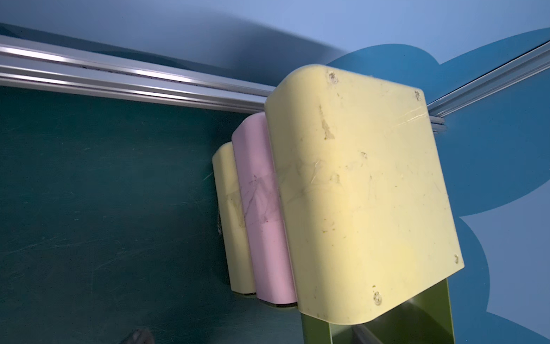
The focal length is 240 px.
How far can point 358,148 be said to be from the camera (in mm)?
210

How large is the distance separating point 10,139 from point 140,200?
14.9 cm

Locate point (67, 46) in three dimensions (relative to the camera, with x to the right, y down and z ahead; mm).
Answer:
(-258, -145, 278)

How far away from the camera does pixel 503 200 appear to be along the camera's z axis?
0.585 meters

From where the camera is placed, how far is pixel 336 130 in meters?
0.199

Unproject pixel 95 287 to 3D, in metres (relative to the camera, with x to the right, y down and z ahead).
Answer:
(-0.211, 0.127, 0.252)

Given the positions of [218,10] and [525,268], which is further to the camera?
[525,268]

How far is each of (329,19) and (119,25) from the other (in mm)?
264

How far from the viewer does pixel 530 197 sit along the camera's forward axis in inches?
21.65

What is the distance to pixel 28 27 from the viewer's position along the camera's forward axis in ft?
0.807

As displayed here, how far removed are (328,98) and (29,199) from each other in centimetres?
33.0

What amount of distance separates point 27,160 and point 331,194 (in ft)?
1.087

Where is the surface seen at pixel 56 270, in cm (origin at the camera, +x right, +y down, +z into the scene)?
(-24.5, 10.3, 23.6)

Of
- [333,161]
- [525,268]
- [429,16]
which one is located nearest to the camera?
[333,161]

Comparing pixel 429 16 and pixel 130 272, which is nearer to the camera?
pixel 130 272

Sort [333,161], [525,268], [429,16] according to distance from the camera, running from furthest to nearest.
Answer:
[525,268] > [429,16] > [333,161]

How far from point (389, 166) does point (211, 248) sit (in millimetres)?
250

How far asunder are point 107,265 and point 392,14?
481mm

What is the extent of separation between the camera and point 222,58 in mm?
355

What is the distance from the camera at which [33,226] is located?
234 millimetres

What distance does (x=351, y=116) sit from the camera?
21.3 centimetres

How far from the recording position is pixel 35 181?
0.799 feet

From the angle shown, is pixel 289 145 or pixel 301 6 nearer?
pixel 289 145
